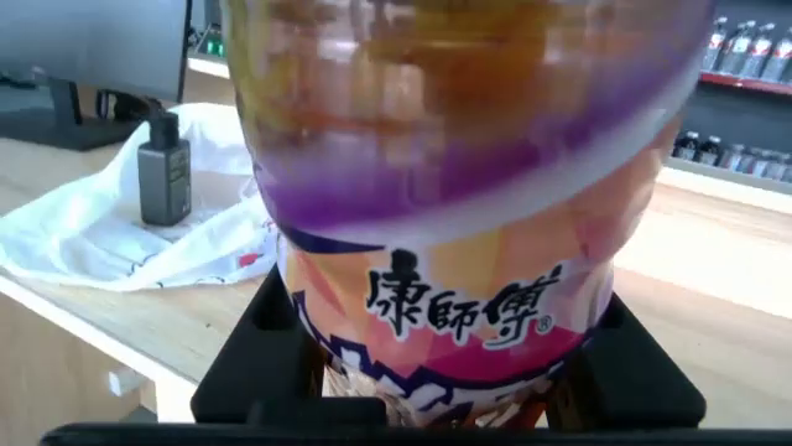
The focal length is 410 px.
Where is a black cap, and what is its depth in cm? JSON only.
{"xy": [163, 131], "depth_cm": 49.2}
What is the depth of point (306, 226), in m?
0.064
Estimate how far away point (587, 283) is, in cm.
6.8
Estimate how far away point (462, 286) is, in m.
0.061
